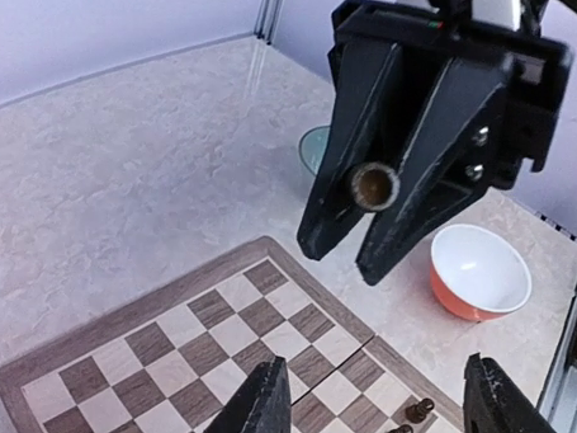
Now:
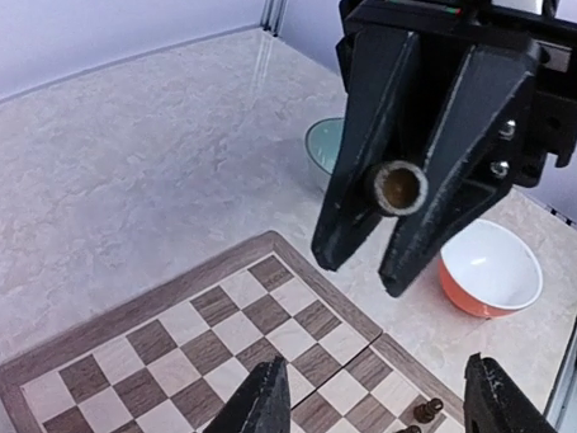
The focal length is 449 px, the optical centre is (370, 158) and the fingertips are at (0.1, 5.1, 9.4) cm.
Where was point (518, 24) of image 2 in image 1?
[494, 39]
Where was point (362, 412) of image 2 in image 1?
[355, 412]
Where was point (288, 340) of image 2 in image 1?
[283, 342]
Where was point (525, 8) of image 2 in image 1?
[504, 22]
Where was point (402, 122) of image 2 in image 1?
[385, 128]
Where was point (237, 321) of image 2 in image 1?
[233, 324]
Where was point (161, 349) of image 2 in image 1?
[159, 351]
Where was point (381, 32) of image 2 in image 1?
[367, 43]
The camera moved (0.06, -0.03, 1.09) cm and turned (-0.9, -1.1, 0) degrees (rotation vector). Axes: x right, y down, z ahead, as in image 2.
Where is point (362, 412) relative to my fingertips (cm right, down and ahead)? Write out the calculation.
Match in image 1: (355, 412)
Lens distortion: too large to triangulate
Depth ≈ 30.0 cm
Right of the camera ≈ -0.6 cm
Down from the camera ≈ 19.0 cm
From the fingertips = (right, down, depth) - fingertips = (-0.6, 19.0, 30.0) - (0.1, 5.1, 9.4) = (-0.7, 13.9, 20.6) cm
Between the fingers? no
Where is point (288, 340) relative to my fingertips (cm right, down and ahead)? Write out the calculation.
Match in image 1: (283, 342)
Lens distortion: too large to triangulate
Depth ≈ 33.0 cm
Right of the camera ≈ -6.5 cm
Down from the camera ≈ 14.4 cm
From the fingertips = (right, down, depth) - fingertips = (-6.5, 14.4, 33.0) - (0.1, 5.1, 9.4) = (-6.6, 9.3, 23.6) cm
Between the fingers? no
